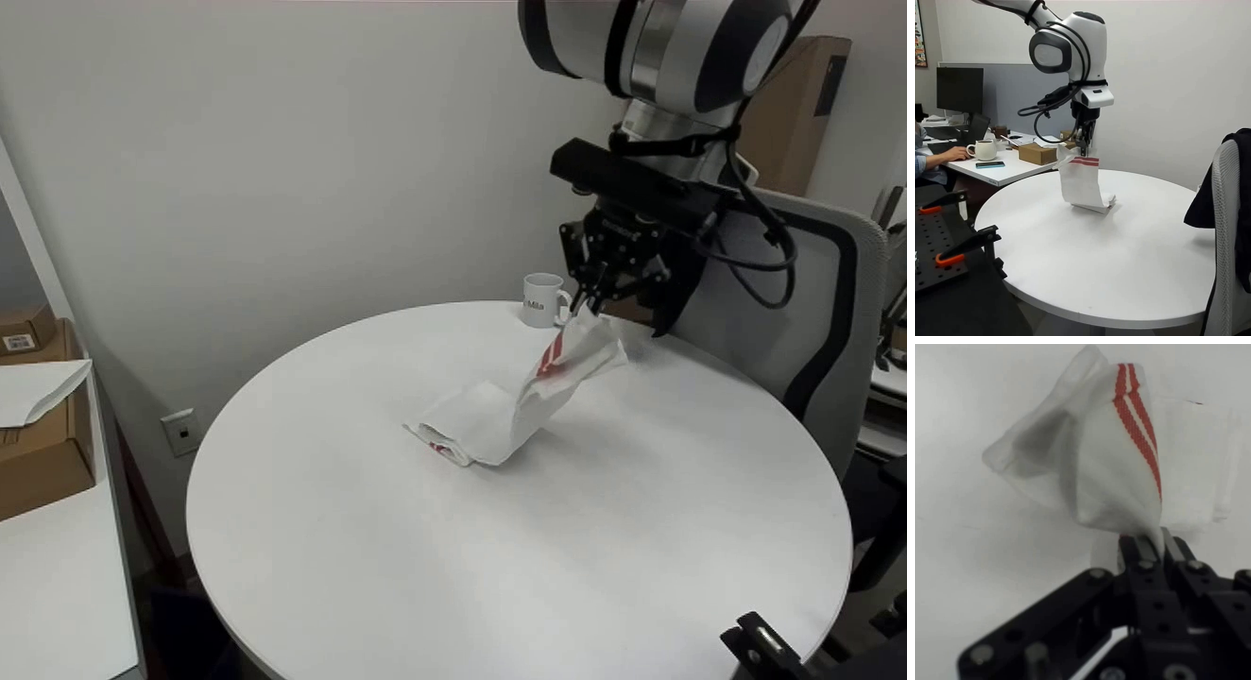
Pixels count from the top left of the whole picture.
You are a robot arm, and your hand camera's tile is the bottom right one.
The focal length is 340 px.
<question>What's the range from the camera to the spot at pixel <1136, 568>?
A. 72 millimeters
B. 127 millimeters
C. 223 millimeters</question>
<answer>B. 127 millimeters</answer>
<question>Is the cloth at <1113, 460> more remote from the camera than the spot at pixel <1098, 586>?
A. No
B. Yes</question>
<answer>B. Yes</answer>
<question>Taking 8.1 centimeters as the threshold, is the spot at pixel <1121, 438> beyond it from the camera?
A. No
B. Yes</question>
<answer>B. Yes</answer>
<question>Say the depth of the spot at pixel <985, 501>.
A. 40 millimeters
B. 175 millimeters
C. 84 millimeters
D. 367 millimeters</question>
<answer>D. 367 millimeters</answer>
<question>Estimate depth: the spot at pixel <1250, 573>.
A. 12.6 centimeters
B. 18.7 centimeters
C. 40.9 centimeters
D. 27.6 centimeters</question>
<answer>A. 12.6 centimeters</answer>
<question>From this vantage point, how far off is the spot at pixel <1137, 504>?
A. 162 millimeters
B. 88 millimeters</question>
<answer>A. 162 millimeters</answer>
